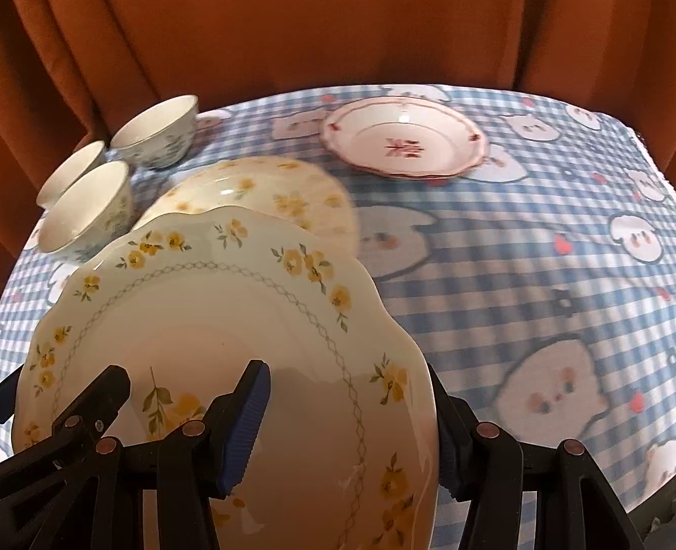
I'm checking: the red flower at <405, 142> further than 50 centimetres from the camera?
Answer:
no
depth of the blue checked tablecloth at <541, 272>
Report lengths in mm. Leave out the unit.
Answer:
223
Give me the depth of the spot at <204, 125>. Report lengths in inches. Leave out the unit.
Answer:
16.3
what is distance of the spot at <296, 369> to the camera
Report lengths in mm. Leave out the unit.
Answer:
122
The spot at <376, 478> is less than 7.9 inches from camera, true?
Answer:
yes
